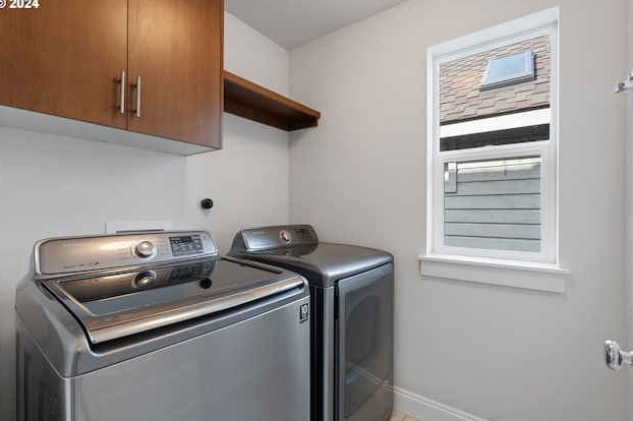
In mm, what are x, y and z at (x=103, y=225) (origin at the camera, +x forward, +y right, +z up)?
(1479, -1005, -69)

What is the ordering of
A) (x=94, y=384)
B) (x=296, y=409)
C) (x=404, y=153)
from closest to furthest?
1. (x=94, y=384)
2. (x=296, y=409)
3. (x=404, y=153)

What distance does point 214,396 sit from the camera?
90 centimetres

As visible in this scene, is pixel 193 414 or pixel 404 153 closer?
pixel 193 414

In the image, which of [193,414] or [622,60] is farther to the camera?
[622,60]

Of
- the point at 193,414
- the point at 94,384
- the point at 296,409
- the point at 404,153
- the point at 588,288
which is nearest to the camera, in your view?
the point at 94,384

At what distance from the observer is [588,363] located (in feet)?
4.61

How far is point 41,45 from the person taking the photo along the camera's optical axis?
100 cm

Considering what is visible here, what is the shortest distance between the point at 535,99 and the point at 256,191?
1.76 meters

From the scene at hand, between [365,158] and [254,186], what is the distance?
0.80 metres

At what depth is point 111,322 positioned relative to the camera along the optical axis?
745mm

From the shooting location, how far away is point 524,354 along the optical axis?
1555mm

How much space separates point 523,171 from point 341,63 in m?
1.35

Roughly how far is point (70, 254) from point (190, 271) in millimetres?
410

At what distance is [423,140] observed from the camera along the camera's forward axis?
184 cm

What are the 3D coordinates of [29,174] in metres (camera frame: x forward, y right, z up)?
(1.28, -1.17, 0.15)

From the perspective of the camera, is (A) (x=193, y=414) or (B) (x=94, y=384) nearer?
(B) (x=94, y=384)

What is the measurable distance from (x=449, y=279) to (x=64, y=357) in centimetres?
169

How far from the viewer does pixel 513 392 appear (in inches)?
62.4

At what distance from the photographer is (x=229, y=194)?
2.06m

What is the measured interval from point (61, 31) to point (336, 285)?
138 centimetres

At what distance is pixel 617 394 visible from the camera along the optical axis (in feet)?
4.43

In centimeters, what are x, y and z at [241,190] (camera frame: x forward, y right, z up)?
(213, -51, 14)
